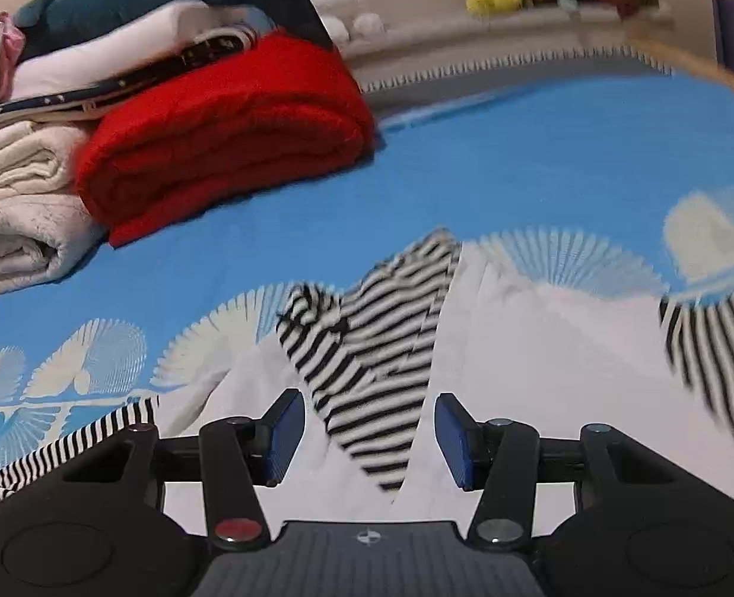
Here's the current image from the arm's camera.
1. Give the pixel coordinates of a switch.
I can't answer that: there isn't a switch in the photo.
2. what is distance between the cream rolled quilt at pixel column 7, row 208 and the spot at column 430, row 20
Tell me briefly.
Somewhere around 1.222 m.
